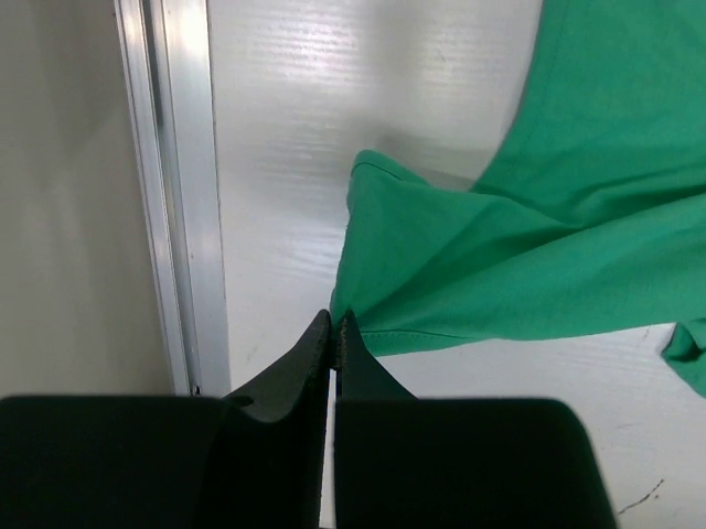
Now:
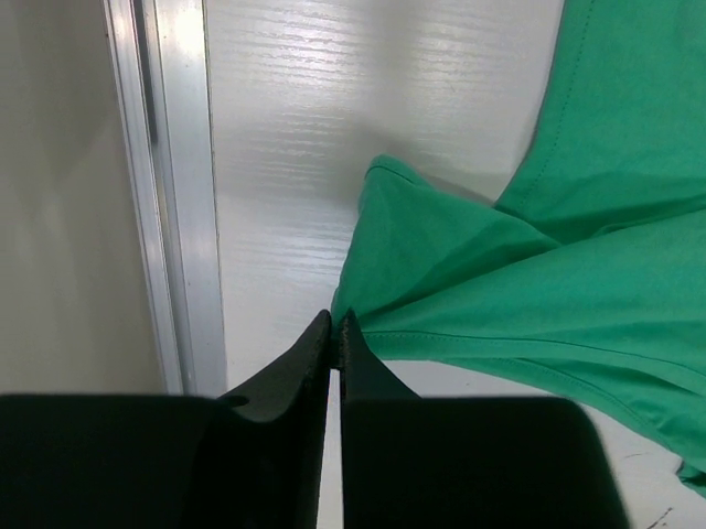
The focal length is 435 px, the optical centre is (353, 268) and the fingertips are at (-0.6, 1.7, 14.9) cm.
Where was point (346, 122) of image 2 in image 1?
[341, 115]
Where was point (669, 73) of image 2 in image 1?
[650, 40]
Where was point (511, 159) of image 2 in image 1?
[499, 129]
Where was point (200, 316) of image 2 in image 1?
[205, 316]
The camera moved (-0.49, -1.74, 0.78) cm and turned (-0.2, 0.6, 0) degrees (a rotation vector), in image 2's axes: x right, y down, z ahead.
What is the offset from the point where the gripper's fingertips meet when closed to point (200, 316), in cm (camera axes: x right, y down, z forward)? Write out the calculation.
In image 1: (205, 316)
Lens distortion: small
Corrected for the turn = (205, 316) rotated by (0.2, -0.6, 0) degrees = (200, 315)
Disparity in y = 315 - 316 = -1 px, too small to triangulate
Depth by eye ≈ 22.2 cm
Right of the camera = (x - centre x) × depth / focal length = (200 - 353) × 22.2 / 435 = -7.8 cm
Down from the camera = (y - centre y) × depth / focal length = (316 - 268) × 22.2 / 435 = 2.4 cm
Offset = (right, down, depth) - fingertips = (-7.8, 2.4, 22.2) - (-0.6, 1.7, 14.9) = (-7.2, 0.7, 7.3) cm
Between the fingers? no
